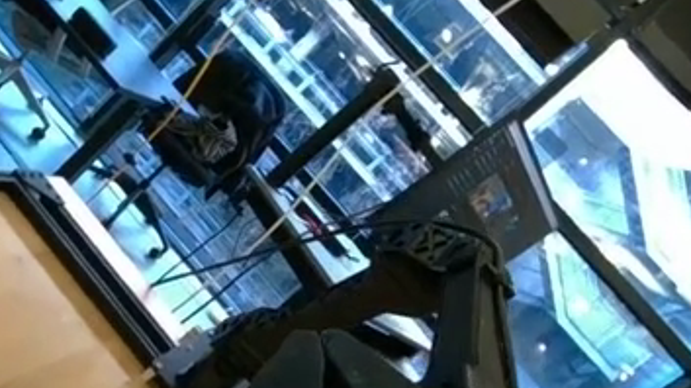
1. Can you tell how far point <482, 42> is from the camera in cm?
336 centimetres
2. What distance separates point <175, 26> from the camera in cm?
351 centimetres
3. Estimate how far from the lens point <686, 377> is. Answer in cm.
328 centimetres
4. Depth to point <443, 69>, please. Answer in cm.
338 centimetres
5. What distance is point <506, 20> from the camera at in cm?
334 centimetres
6. Tell me how far into the scene point <443, 0> sits, measured from the camera. Answer in cm.
338 centimetres
7. How far away does point <605, 200> sit from the point where this was shot in cm?
335 centimetres
